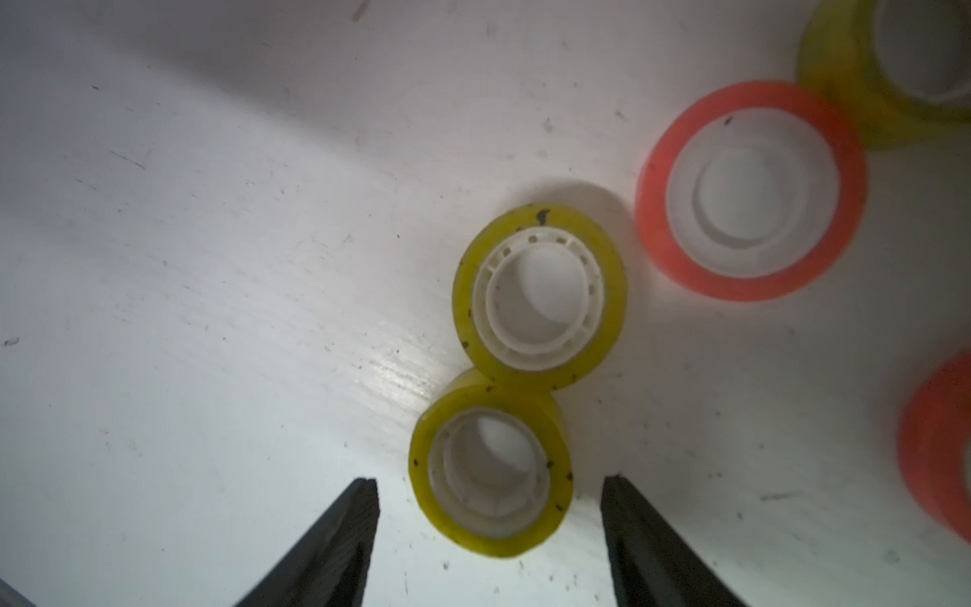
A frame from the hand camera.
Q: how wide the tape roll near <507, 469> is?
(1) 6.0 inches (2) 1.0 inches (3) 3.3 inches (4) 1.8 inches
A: 4
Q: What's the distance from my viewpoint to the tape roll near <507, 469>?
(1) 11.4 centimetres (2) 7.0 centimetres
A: 1
